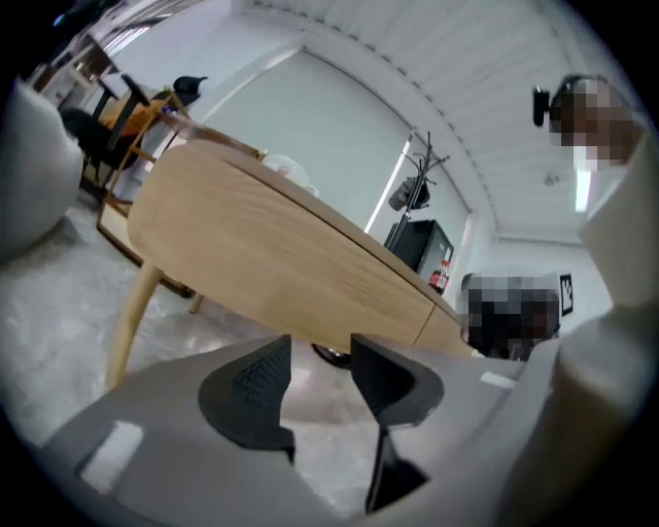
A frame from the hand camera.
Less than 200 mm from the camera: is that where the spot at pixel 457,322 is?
no
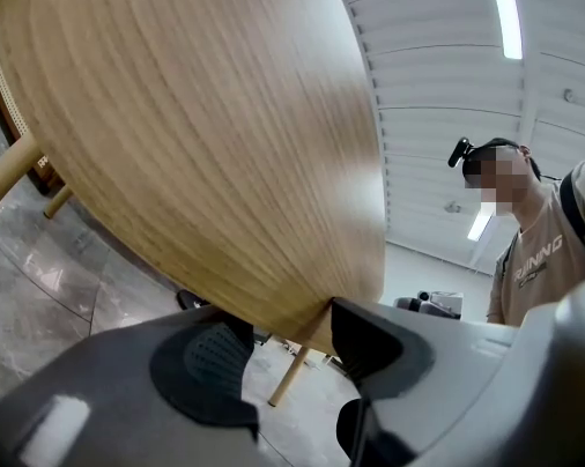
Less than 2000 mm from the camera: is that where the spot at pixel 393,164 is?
no
